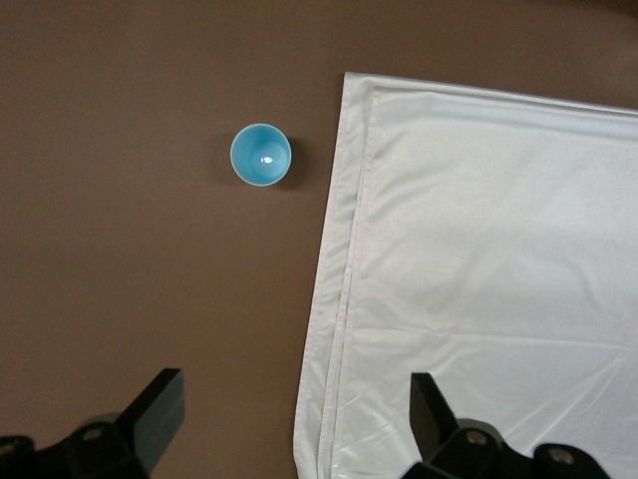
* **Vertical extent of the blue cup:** 5.9 cm
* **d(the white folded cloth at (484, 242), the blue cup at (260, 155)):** 35.7 cm
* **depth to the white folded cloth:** 57.8 cm
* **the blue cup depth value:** 56.2 cm
